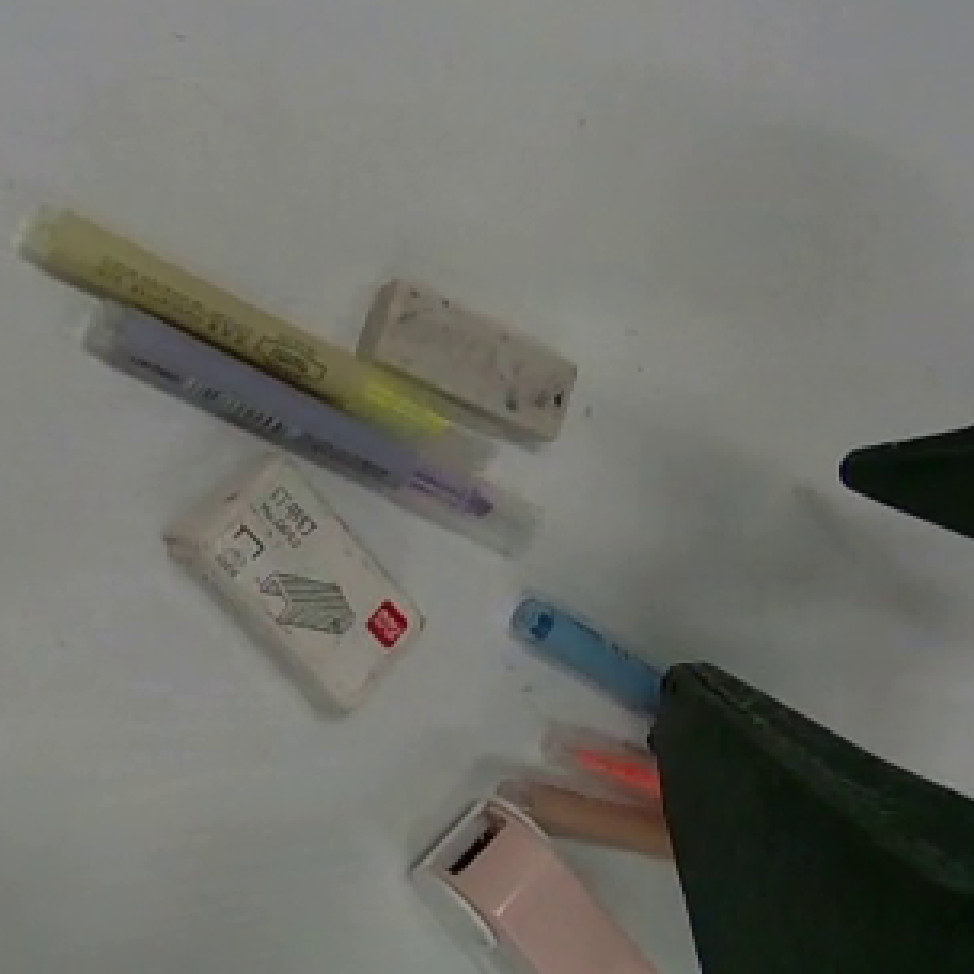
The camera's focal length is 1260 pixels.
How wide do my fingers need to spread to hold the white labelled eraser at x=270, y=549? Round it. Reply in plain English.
Just about 3 cm.
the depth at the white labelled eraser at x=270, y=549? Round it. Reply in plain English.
I'd say 27 cm.
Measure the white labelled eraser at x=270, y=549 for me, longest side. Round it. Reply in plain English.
close to 6 cm
